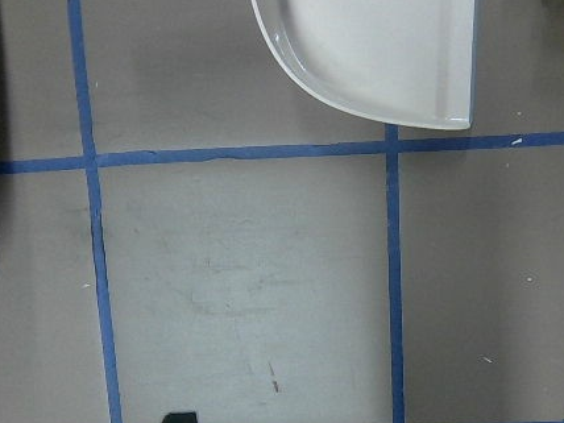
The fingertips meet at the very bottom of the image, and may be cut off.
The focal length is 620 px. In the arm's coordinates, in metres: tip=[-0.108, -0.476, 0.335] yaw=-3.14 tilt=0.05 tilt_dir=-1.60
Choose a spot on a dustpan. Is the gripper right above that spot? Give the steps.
Dustpan: pixel (382, 32)
Spot straight below the gripper: (363, 249)
Error right in the image ≈ 0.016 m
Error up in the image ≈ 0.166 m
Image right, in the arm's axes = (cos(yaw), sin(yaw)) = (cos(-3.14), sin(-3.14)) = (-1.000, -0.002)
Image up, in the arm's axes = (-sin(yaw), cos(yaw)) = (0.002, -1.000)
Move = error right · image right + error up · image up = 0.016 · (-1.000, -0.002) + 0.166 · (0.002, -1.000) = (-0.016, -0.166) m
Target = tip + move = (-0.108, -0.476) + (-0.016, -0.166) = (-0.124, -0.642) m
Length of the move = √((-0.016)² + (-0.166)²) = 0.167 m
Lined up (within 0.02 m)? 0.167 ≥ 0.02, so no
